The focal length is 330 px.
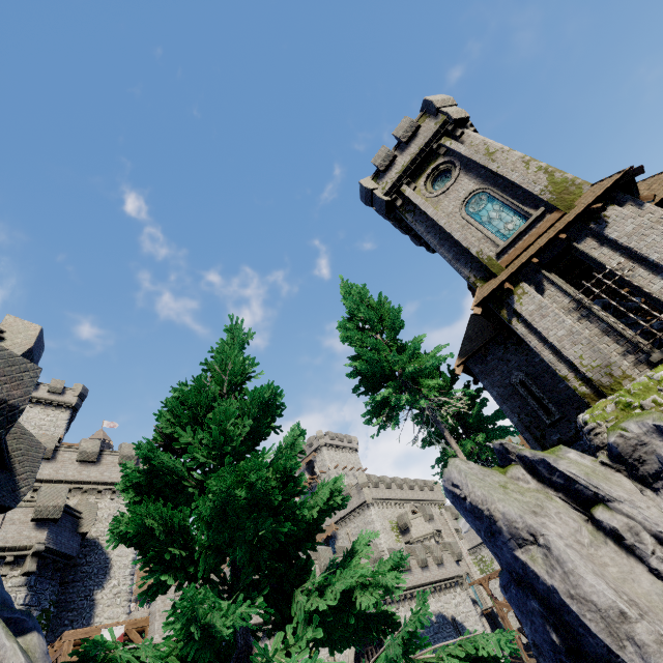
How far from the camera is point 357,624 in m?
4.98

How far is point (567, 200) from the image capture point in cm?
1340

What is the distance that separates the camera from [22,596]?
17.7 m

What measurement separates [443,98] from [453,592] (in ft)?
147

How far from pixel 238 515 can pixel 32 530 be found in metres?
23.5

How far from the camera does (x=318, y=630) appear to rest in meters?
4.09

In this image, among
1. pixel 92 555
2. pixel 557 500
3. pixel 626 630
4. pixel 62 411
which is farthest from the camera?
pixel 62 411

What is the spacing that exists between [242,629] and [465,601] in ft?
138

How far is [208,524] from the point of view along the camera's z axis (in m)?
4.38

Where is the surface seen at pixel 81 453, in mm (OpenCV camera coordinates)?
(-20153, 9805, 26703)

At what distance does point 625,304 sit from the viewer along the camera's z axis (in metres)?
12.8

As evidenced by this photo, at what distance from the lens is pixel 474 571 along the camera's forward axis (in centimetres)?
4528

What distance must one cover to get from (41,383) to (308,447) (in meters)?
45.0

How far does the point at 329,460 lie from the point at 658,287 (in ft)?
200

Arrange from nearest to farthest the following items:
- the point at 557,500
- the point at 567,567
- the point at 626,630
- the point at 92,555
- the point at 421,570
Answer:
the point at 626,630 < the point at 567,567 < the point at 557,500 < the point at 92,555 < the point at 421,570

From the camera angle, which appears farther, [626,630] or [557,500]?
[557,500]

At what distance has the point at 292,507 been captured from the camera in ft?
15.8

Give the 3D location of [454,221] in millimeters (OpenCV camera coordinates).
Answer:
(6527, -5866, 17625)

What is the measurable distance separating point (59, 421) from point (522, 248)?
49.6m

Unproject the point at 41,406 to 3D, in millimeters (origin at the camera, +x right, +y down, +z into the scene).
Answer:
(-34037, 8829, 38969)

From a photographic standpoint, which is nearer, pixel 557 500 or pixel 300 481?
pixel 300 481

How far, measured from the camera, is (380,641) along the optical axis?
26.6 meters

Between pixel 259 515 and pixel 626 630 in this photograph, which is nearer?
pixel 259 515
